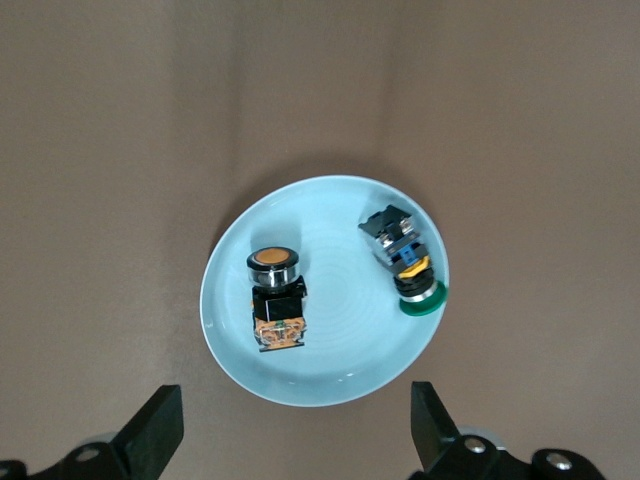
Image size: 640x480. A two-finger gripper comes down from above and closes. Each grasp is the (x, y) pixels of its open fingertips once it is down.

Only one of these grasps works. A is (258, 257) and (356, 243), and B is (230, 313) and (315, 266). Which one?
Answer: B

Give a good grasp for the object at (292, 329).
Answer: [[236, 295], [315, 287]]

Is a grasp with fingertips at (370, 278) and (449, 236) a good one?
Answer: Yes

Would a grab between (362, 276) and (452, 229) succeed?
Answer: Yes

